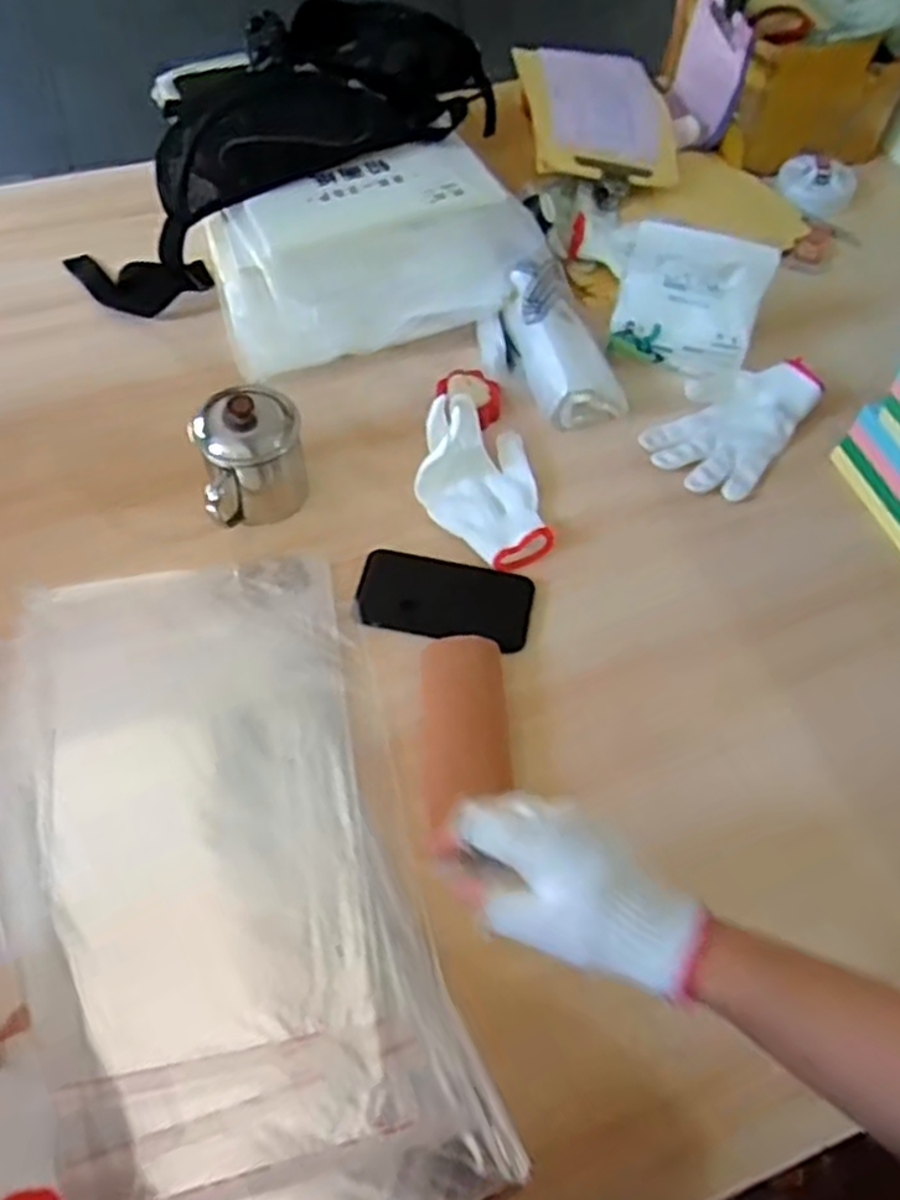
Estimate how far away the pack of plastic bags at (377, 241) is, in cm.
88.0
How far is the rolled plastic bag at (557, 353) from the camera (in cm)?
85.4
